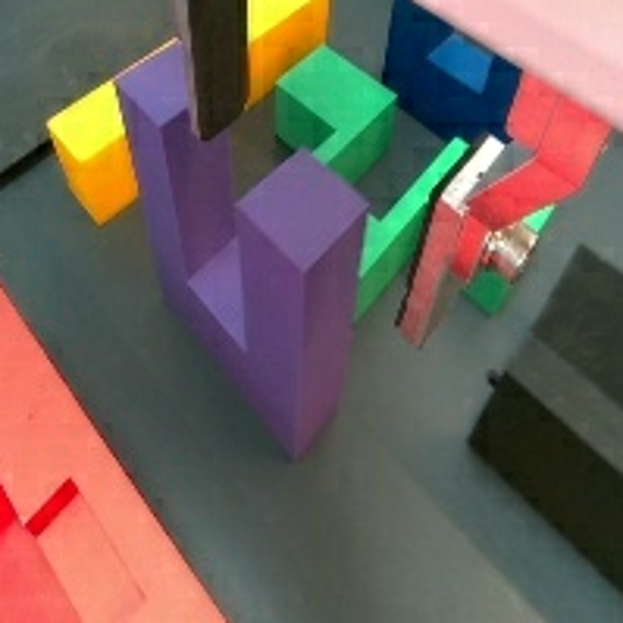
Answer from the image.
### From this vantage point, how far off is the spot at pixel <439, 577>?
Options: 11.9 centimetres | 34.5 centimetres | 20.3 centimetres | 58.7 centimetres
20.3 centimetres

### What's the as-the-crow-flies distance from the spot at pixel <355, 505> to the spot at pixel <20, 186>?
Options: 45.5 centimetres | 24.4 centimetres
24.4 centimetres

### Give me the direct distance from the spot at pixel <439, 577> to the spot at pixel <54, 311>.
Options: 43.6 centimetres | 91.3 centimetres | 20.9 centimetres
20.9 centimetres

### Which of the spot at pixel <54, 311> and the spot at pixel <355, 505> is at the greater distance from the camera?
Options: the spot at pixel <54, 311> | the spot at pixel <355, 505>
the spot at pixel <54, 311>

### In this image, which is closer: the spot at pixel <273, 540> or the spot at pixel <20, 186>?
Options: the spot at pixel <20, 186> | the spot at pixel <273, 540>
the spot at pixel <273, 540>

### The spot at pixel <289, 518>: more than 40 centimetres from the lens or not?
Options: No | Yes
No

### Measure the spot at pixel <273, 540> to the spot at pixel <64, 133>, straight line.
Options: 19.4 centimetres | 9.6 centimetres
19.4 centimetres

